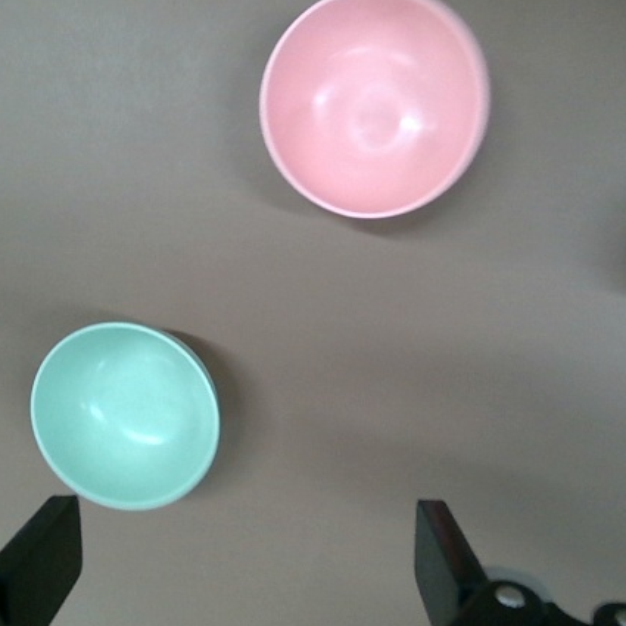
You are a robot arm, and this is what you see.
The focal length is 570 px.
lateral move to align with the green bowl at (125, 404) = left: 12 cm
the green bowl approach depth from the gripper tips = 28 cm
